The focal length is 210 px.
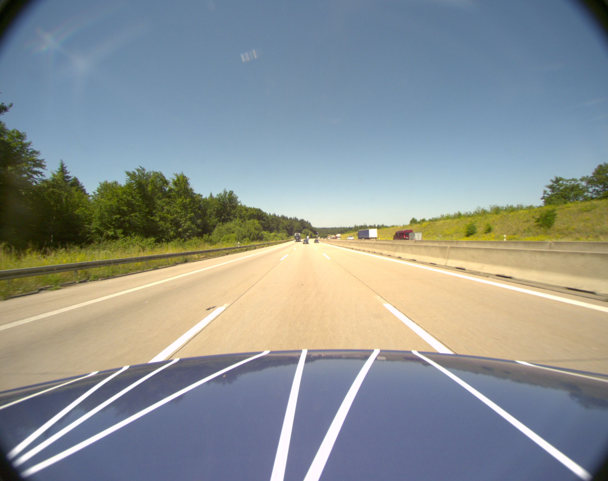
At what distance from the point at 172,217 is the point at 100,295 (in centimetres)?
4015

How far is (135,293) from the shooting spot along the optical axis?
7190 millimetres

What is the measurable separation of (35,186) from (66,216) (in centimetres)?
760

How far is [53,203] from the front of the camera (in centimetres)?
3469

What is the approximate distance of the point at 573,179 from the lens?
165ft

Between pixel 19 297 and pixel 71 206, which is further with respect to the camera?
pixel 71 206

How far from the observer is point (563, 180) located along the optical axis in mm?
51949

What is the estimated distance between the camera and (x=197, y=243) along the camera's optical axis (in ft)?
101

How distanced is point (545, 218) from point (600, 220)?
5.12 meters

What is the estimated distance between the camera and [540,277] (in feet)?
20.6

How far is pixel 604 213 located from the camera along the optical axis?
25278 mm

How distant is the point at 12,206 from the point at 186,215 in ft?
77.5

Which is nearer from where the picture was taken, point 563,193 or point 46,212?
point 46,212

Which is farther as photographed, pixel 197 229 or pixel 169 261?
pixel 197 229

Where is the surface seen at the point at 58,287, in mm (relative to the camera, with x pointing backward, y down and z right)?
(-8051, 1675, -9318)

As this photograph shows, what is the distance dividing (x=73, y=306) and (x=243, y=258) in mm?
14293

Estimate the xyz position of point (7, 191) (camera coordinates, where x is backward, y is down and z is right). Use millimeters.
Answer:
(-25399, -6134, -35458)

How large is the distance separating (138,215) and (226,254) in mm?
20665

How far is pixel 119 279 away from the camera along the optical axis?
10.1m

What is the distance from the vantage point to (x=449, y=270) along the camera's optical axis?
393 inches

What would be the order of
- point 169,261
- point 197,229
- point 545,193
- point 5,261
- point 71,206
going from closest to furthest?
point 5,261 → point 169,261 → point 71,206 → point 197,229 → point 545,193

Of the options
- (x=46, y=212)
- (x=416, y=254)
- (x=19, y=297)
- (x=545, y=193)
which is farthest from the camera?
(x=545, y=193)

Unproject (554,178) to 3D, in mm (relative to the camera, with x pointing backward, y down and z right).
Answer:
(-53071, -15973, 61972)
